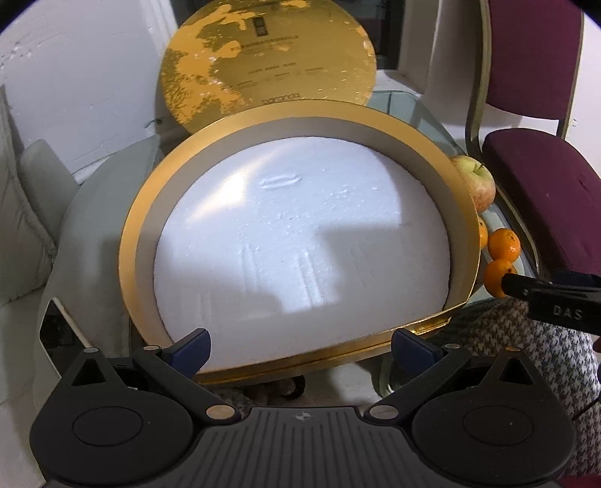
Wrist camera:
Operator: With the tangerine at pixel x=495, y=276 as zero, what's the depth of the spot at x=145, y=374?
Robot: -18 centimeters
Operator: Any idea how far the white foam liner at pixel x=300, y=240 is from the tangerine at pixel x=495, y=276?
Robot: 22 centimeters
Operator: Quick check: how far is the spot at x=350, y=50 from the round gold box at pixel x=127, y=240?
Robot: 43 centimeters
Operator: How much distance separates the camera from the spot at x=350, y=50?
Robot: 35 centimeters
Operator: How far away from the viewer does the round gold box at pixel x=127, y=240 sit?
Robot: 26 centimeters
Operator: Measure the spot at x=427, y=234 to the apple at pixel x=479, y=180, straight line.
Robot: 9 centimeters
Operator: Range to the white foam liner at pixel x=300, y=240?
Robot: 29 centimeters
